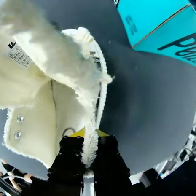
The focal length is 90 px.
I'd like the distance from the camera to point (162, 105). Measure in cm. Number only.

17.6

depth check: point (116, 35) beyond point (147, 117)?

No

How far does the camera sit from point (138, 26) in cm? Number only.

10.3

between point (144, 38) and point (128, 34) which is further from camera

point (128, 34)

What's the distance to point (106, 55) from the camera position in cm? Number only.

14.9

